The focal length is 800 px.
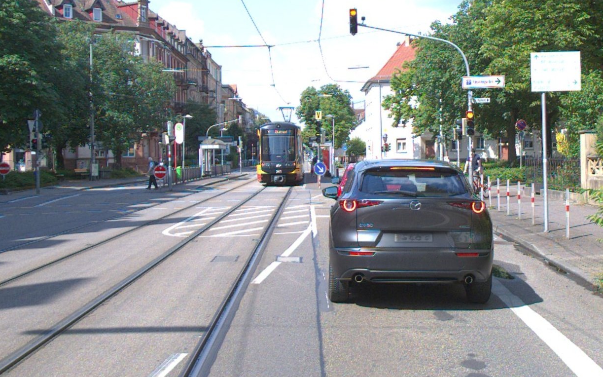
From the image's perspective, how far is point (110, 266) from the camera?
12120mm

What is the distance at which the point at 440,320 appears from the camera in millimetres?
7718

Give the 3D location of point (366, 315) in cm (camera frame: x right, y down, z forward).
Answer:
(64, 120, 795)

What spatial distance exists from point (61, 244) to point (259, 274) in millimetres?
6395

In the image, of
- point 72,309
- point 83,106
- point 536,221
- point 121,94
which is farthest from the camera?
point 121,94

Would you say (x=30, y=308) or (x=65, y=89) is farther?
(x=65, y=89)

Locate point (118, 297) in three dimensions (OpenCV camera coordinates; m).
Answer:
(-2.06, 1.17, 9.28)

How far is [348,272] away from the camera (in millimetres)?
8159

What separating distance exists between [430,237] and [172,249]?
698cm

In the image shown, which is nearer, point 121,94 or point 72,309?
point 72,309

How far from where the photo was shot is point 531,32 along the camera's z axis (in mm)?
33864

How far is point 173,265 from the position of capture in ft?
39.4

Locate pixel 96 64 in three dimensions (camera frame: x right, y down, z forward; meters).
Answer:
(-17.31, -10.07, 69.30)

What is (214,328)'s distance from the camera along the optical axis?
24.7 feet

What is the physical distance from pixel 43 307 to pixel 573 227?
1133 centimetres

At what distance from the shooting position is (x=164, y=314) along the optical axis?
8203 millimetres

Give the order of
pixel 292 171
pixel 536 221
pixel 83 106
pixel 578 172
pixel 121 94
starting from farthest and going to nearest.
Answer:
1. pixel 121 94
2. pixel 83 106
3. pixel 292 171
4. pixel 578 172
5. pixel 536 221

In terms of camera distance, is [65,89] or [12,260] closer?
[12,260]

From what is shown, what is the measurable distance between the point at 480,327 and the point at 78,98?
53.8 meters

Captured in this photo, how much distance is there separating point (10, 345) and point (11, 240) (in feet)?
35.4

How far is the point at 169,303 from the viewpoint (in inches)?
344

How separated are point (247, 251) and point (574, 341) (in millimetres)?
7368

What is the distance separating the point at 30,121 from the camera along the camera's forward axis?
52247mm
